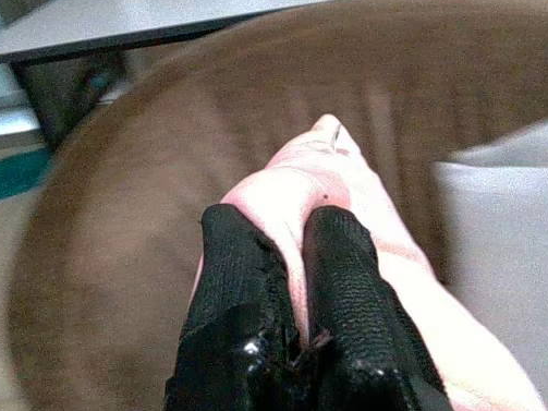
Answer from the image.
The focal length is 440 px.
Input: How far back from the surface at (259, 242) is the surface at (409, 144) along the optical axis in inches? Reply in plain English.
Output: The gap is 19.3 inches.
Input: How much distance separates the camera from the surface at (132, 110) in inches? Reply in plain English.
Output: That's 19.9 inches.
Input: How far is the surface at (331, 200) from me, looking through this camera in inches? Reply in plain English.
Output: I'd say 4.1 inches.
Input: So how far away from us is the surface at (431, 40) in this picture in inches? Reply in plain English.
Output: Somewhere near 21.9 inches.
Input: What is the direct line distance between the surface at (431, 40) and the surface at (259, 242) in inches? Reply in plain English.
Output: Just about 22.1 inches.
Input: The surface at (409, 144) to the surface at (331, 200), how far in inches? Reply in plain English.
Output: Just about 19.4 inches.
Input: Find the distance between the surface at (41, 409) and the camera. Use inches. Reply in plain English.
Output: Maybe 15.8 inches.
